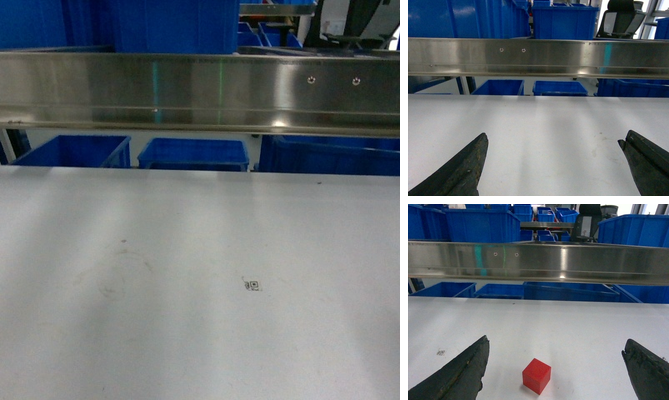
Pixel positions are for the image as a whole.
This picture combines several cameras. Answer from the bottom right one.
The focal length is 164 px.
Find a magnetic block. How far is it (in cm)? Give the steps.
Pixel: (536, 376)
Endpoints: (528, 387), (544, 363)
Apparent size = sqrt((544 - 528)^2 + (387 - 363)^2) = 29 px
True size ≈ 4.7 cm
Depth = focal length * true size / apparent size = 164 * 4.7 / 29 = 26.6 cm
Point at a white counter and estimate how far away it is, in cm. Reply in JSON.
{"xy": [578, 326], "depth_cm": 42.0}
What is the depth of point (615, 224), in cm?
95.3
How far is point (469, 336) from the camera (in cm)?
38.1
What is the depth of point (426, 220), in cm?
84.5
